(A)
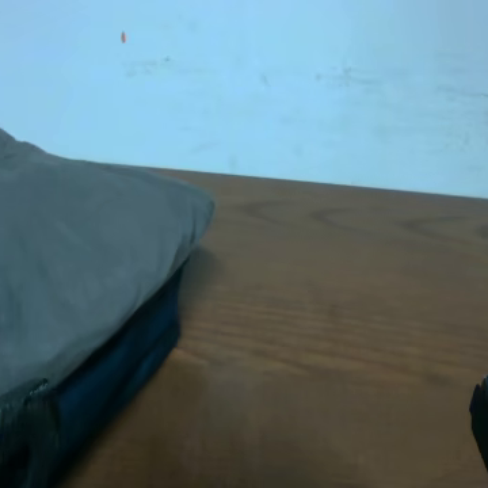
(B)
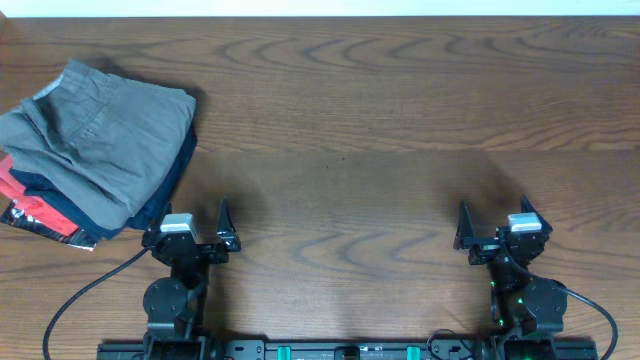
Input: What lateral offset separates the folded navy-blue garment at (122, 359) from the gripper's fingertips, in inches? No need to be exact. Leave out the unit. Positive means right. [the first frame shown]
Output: -3
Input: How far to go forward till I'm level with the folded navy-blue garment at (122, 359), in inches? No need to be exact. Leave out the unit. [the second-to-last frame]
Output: 5
